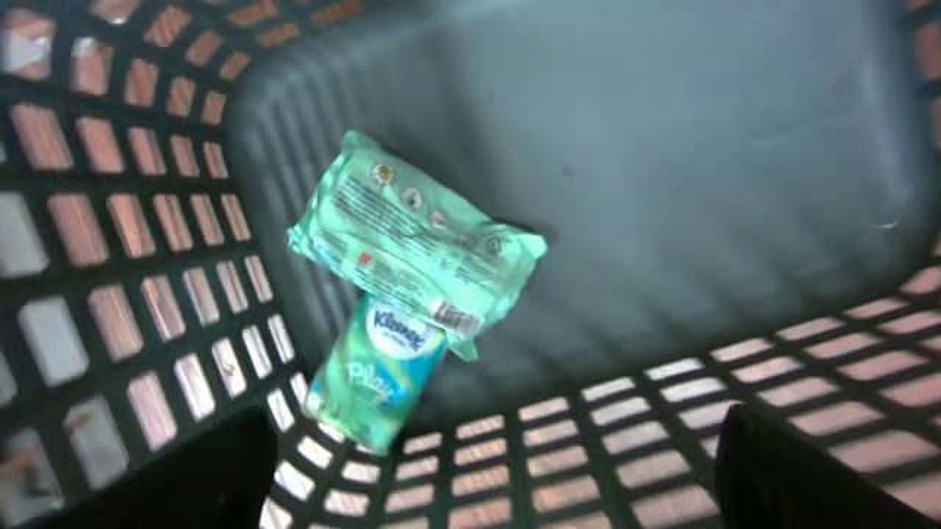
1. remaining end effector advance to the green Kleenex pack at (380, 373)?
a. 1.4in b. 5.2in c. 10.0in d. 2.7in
b
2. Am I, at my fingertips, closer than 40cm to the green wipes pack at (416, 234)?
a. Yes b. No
a
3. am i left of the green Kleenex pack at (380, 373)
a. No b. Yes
a
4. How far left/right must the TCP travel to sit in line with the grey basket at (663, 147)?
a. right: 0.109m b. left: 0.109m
a
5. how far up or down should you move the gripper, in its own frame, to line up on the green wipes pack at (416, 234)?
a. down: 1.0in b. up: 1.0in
a
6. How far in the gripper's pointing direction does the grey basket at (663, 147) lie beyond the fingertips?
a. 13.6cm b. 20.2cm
b
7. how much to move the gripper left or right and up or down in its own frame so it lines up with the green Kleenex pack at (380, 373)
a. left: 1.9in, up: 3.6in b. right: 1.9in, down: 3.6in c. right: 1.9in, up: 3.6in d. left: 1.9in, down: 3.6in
d
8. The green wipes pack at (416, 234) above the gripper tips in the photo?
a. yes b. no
a
